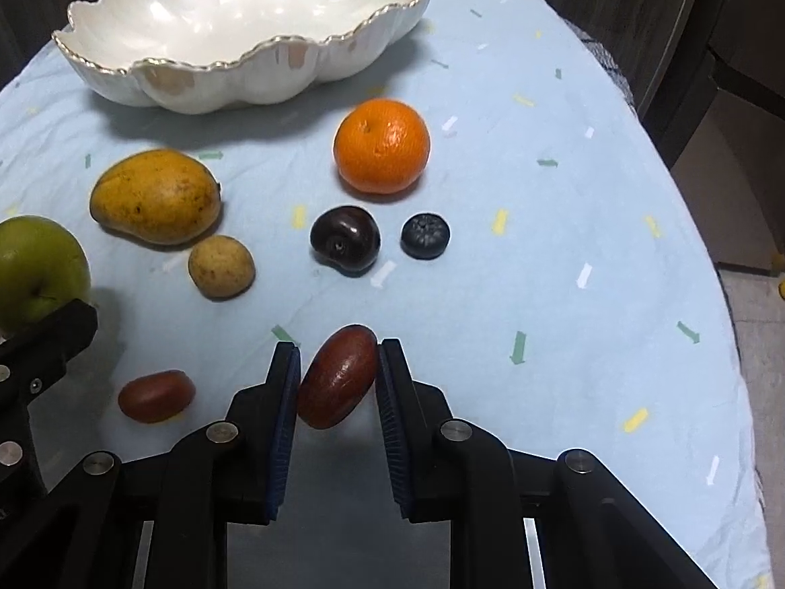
**Of the two, the bowl located at (261,19) and the glossy reddish-brown oval fruit located at (339,377), which is closest to the camera?**
the glossy reddish-brown oval fruit

**What is the maximum extent of the glossy reddish-brown oval fruit located at (339,377)? No need to be exact. Don't use digits.**
three centimetres

**How far off is the glossy reddish-brown oval fruit located at (339,377) from the green apple located at (29,268)? No need to be exact. Don't use digits.**
eleven centimetres

